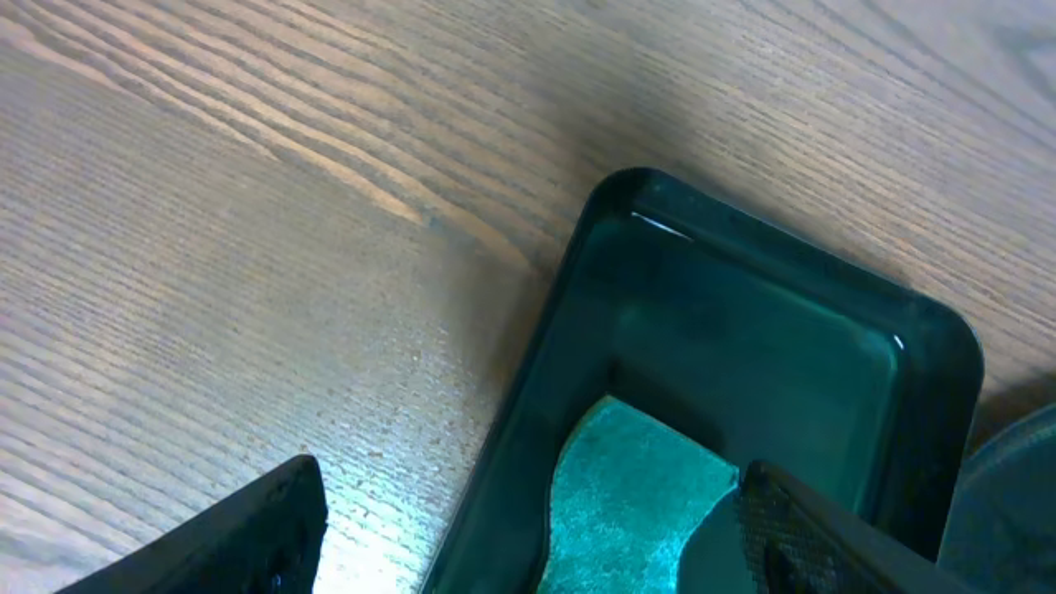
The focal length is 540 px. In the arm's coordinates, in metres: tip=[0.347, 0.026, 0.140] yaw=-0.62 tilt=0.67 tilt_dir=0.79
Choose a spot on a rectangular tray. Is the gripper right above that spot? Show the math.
Rectangular tray: at (804, 365)
Where the gripper would land: (484, 440)
Gap right in the picture ≈ 0.155 m
Gap up in the picture ≈ 0.036 m
Picture right, in the arm's axes = (cos(yaw), sin(yaw)) = (cos(-0.62), sin(-0.62)) = (0.814, -0.581)
Picture up, in the arm's axes = (-sin(yaw), cos(yaw)) = (0.581, 0.814)
Move = gap right · picture right + gap up · picture up = 0.155 · (0.814, -0.581) + 0.036 · (0.581, 0.814) = (0.147, -0.061) m
Goal = tip + move = (0.347, 0.026) + (0.147, -0.061) = (0.494, -0.035) m
Length of the move = √(0.147² + (-0.061)²) = 0.159 m
Lined up (within 0.02 m)? 0.159 ≥ 0.02, so no
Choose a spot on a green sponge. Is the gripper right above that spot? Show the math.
Green sponge: at (639, 485)
Where the gripper would land: (484, 440)
Gap right in the picture ≈ 0.060 m
Gap up in the picture ≈ -0.016 m
Picture right, in the arm's axes = (cos(yaw), sin(yaw)) = (cos(-0.62), sin(-0.62)) = (0.814, -0.581)
Picture up, in the arm's axes = (-sin(yaw), cos(yaw)) = (0.581, 0.814)
Move = gap right · picture right + gap up · picture up = 0.060 · (0.814, -0.581) + (-0.016) · (0.581, 0.814) = (0.040, -0.048) m
Goal = tip + move = (0.347, 0.026) + (0.040, -0.048) = (0.387, -0.022) m
Length of the move = √(0.040² + (-0.048)²) = 0.062 m
Lined up (within 0.02 m)? 0.062 ≥ 0.02, so no
